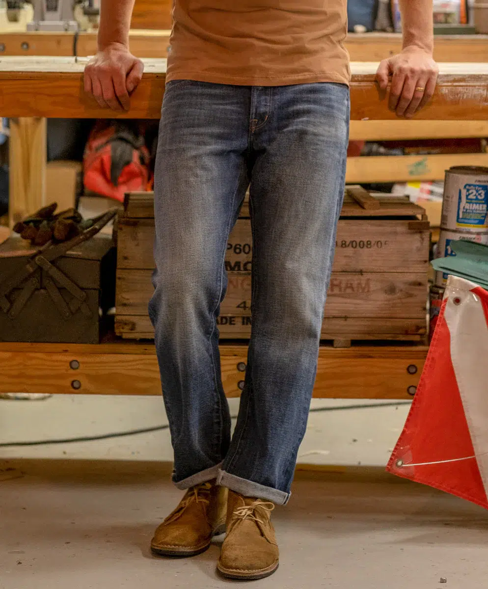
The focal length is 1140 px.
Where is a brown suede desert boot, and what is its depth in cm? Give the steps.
Position in the image: (249, 540)
Edges: (249, 497), (249, 580)
Apparent size = 580 - 497 = 83 px
True size ≈ 14.9 cm
Distance from the camera = focal length × true size / apparent size = 1140 × 14.9 / 83 = 204.7 cm
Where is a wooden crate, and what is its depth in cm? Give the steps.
Position in the image: (353, 286)
Edges: (118, 273), (424, 273)
Apparent size = 424 - 118 = 306 px
True size ≈ 64.9 cm
Distance from the camera = focal length × true size / apparent size = 1140 × 64.9 / 306 = 241.8 cm
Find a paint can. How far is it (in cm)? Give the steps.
Position in the image: (434, 307)
Edges: (429, 340), (437, 286)
Apparent size = √((437 - 429)² + (340 - 286)²) = 55 px
True size ≈ 11.7 cm
Distance from the camera = focal length × true size / apparent size = 1140 × 11.7 / 55 = 242.5 cm
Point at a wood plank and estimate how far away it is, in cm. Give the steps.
Position in the image: (337, 305)
Edges: (118, 291), (424, 295)
Apparent size = √((424 - 118)² + (295 - 291)²) = 306 px
True size ≈ 65.0 cm
Distance from the camera = focal length × true size / apparent size = 1140 × 65.0 / 306 = 242.2 cm
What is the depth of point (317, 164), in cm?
206.5
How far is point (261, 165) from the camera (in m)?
2.098
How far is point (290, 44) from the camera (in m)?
2.075
